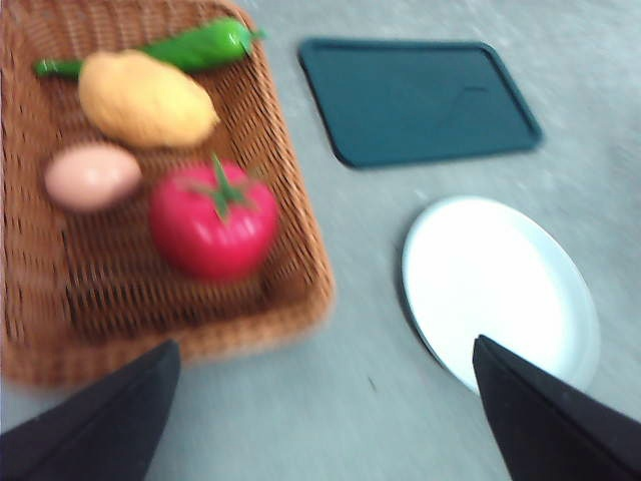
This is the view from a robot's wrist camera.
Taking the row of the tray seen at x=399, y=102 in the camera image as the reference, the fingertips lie below it.
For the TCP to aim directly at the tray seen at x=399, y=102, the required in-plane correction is 0.076 meters to the right and 0.039 meters up.
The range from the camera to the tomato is 0.279 meters.
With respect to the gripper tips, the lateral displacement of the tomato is 0.072 meters to the left.
